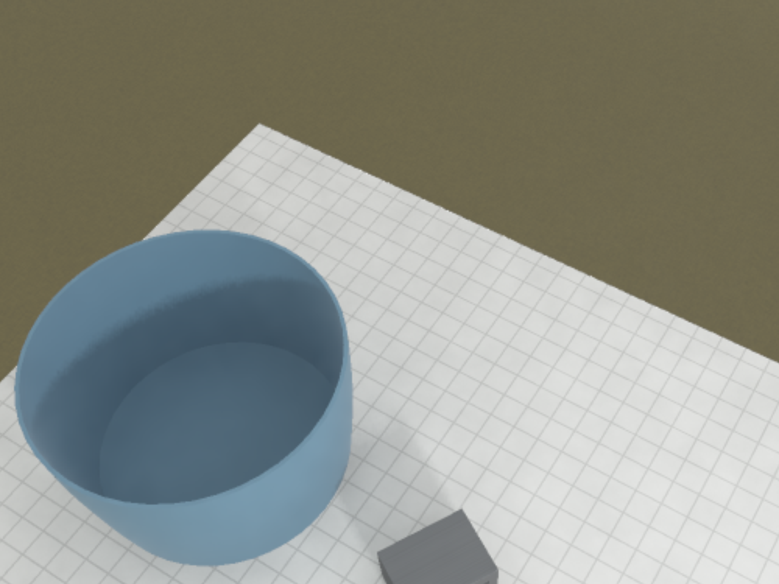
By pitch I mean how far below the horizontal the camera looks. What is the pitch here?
53°
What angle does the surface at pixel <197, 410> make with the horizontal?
0°
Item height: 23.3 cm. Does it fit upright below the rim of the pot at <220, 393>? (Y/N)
N
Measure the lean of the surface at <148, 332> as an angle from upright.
7°
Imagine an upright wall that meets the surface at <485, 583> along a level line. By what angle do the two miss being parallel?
1°
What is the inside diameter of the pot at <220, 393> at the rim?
24.7 cm
